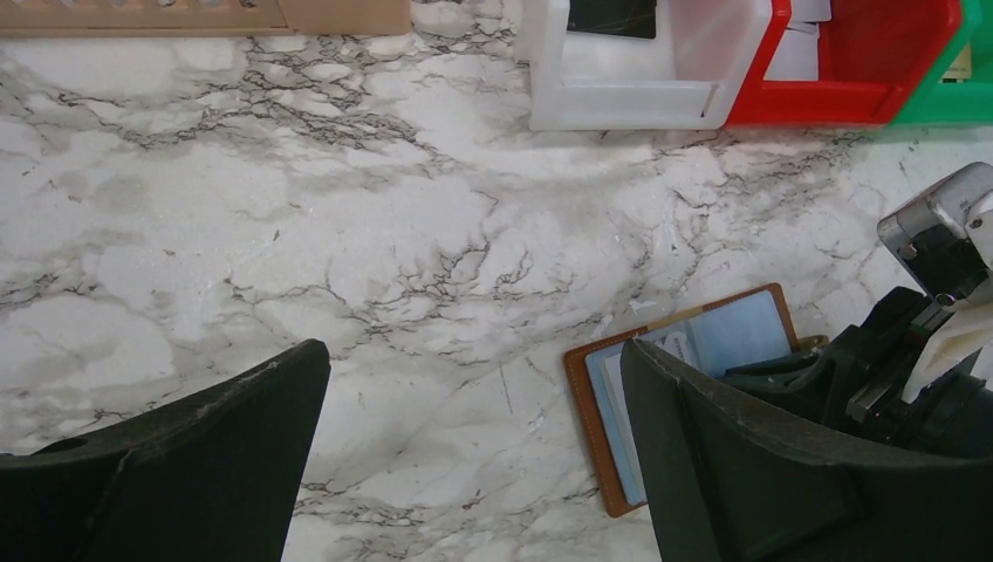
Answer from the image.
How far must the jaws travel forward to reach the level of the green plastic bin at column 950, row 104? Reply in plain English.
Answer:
The along-axis distance from the fingertips to the green plastic bin at column 950, row 104 works out to 21.7 cm.
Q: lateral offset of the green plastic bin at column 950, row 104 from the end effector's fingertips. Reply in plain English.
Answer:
To line the gripper up with the green plastic bin at column 950, row 104, it needs to move 30.1 cm to the right.
